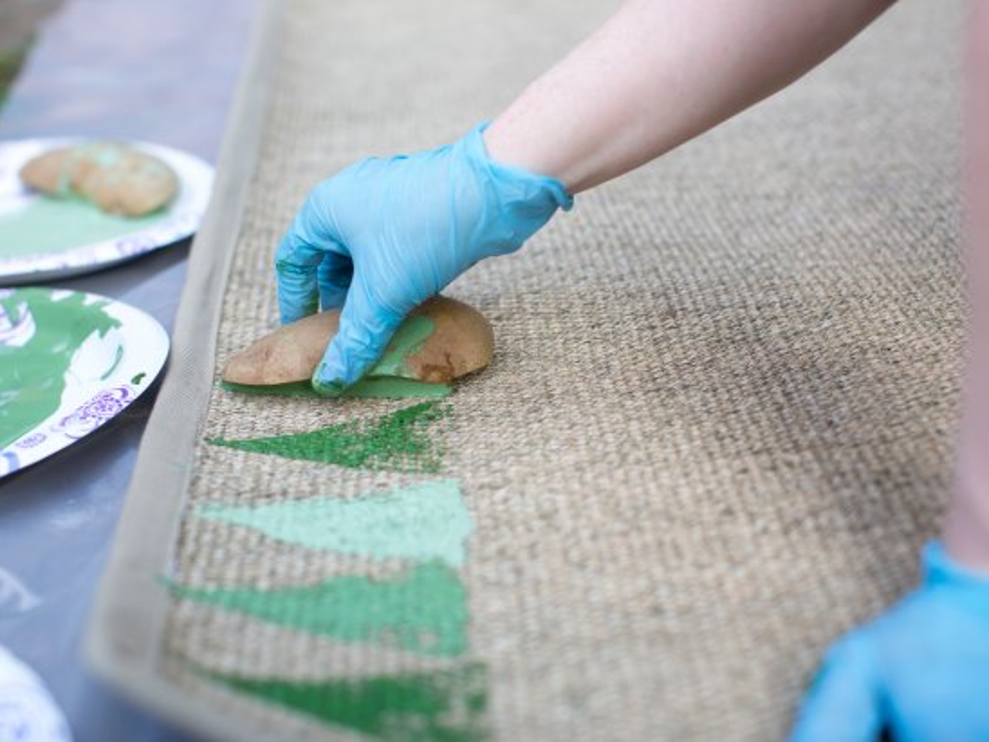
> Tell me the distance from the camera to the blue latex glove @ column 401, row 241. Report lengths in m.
0.736 metres
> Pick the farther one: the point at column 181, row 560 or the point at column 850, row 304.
the point at column 850, row 304
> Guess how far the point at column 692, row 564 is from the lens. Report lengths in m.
0.643 metres
